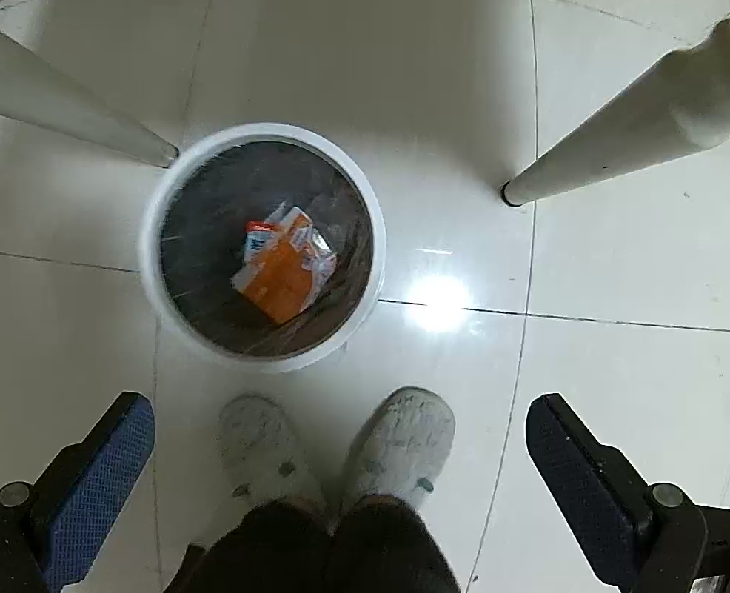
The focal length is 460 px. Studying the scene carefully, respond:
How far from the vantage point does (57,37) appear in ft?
2.152

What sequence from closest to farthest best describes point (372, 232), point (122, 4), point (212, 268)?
point (372, 232), point (212, 268), point (122, 4)

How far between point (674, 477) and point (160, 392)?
99.2cm

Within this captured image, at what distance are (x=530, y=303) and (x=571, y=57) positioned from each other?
0.435m

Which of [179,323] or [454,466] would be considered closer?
[179,323]

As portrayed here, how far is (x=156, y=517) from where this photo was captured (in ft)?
2.298

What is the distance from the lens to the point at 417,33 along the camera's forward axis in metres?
0.667

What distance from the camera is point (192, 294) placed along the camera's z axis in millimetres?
513

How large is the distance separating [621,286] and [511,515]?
0.440 meters

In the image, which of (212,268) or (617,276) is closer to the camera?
(212,268)

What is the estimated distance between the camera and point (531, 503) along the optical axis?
2.340ft

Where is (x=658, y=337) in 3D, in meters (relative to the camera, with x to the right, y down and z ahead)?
(0.536, 0.083, 0.706)

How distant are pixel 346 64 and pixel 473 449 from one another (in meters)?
0.662

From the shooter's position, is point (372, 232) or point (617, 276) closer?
point (372, 232)

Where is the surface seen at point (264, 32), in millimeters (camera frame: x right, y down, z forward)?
(-166, -444, 664)

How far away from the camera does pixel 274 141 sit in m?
0.451

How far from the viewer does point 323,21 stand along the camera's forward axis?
0.664m

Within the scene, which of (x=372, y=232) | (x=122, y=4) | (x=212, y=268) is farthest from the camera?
(x=122, y=4)

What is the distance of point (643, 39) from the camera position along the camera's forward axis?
658 millimetres

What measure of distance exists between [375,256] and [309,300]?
157mm

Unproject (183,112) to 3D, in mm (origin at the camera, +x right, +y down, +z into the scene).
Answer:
(-299, -303, 670)

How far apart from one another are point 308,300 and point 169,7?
61.5 centimetres

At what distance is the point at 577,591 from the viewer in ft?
2.361
